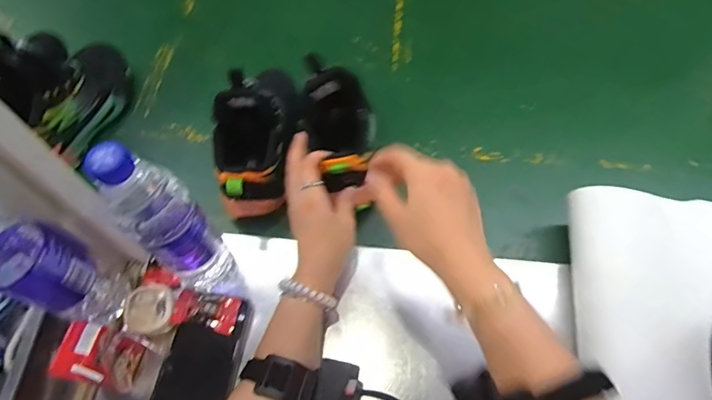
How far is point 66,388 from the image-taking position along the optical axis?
48.8 centimetres

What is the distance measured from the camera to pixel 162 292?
50.4 cm

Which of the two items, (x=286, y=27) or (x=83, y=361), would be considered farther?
(x=286, y=27)

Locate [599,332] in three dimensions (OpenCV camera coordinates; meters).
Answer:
(0.246, 0.134, 0.469)

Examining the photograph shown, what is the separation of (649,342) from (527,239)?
0.16m

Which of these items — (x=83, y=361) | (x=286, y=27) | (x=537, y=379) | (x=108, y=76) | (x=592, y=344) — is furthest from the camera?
(x=286, y=27)

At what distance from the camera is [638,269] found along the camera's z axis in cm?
48.1

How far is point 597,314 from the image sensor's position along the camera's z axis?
47.7 cm

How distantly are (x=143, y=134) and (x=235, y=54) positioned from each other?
0.689ft

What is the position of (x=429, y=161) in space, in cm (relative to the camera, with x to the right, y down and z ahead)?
(5.7, -3.0, 36.4)

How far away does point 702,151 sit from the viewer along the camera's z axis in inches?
24.28

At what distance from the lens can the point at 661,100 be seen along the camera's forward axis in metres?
0.68

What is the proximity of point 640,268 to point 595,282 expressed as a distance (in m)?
0.05

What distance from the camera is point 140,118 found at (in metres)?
0.68

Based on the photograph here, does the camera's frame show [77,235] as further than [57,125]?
No

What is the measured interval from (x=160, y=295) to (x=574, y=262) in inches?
17.64

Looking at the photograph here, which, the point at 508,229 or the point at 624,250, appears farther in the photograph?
the point at 508,229

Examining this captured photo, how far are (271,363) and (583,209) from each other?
1.201 ft

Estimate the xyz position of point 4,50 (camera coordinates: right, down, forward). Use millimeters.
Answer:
(-419, -178, 553)

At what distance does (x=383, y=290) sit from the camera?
21.42 inches

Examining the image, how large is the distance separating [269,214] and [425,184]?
0.27m

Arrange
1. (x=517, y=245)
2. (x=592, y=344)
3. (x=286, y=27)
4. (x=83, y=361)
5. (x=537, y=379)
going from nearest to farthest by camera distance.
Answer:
(x=537, y=379) → (x=83, y=361) → (x=592, y=344) → (x=517, y=245) → (x=286, y=27)

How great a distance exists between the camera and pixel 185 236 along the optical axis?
423 millimetres
